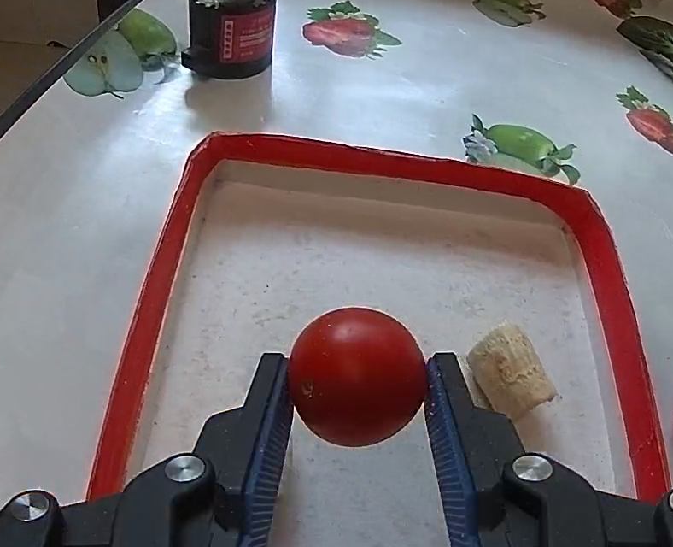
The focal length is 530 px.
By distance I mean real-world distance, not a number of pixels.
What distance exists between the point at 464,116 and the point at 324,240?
0.15m

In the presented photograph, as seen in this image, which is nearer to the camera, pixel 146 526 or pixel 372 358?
pixel 146 526

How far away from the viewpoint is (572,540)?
65mm

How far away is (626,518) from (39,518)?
96 millimetres

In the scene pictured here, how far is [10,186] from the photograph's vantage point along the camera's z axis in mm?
231

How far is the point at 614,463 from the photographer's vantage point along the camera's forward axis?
199mm

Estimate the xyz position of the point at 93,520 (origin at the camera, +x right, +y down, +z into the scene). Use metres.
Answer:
(-0.041, 0.042, 0.075)

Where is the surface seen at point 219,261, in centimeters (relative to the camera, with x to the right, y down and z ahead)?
(-5.3, -0.5, 23.7)

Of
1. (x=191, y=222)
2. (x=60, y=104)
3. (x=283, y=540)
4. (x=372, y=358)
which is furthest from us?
(x=60, y=104)

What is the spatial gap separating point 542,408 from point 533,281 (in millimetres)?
69

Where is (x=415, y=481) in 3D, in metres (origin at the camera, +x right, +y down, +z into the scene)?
(0.029, 0.080, 0.189)

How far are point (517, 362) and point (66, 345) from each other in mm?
185

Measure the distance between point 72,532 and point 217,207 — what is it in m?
0.20

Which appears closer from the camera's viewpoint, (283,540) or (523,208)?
(283,540)

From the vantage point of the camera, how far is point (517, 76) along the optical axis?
0.38 metres

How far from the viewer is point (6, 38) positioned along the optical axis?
1558mm

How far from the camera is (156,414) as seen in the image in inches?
7.53

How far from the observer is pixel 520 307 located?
0.24 m

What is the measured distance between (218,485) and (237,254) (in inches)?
6.51

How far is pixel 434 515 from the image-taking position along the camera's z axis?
181 millimetres

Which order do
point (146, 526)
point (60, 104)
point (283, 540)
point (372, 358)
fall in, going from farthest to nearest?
1. point (60, 104)
2. point (283, 540)
3. point (372, 358)
4. point (146, 526)

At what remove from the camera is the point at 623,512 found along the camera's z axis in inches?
2.91

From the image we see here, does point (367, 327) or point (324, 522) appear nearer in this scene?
point (367, 327)
